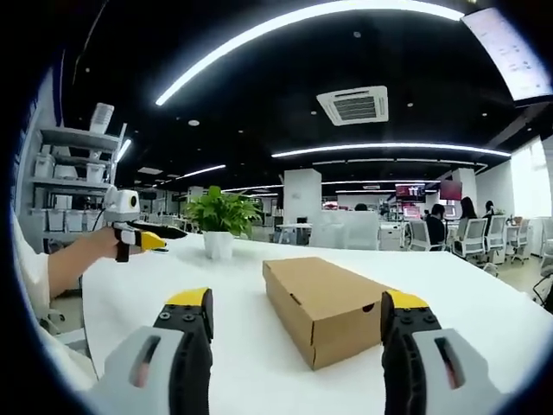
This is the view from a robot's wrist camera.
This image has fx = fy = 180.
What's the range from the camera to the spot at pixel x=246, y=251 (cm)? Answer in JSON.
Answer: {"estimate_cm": 100.3}
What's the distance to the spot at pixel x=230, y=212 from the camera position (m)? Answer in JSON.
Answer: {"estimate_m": 0.776}
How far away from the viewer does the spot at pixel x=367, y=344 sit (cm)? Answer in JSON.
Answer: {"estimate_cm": 20.5}
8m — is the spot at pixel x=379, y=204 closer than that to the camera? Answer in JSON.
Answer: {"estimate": true}
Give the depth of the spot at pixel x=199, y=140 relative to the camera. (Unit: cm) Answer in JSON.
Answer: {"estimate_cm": 342.6}
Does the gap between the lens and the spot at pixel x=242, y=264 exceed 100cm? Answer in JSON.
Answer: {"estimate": false}
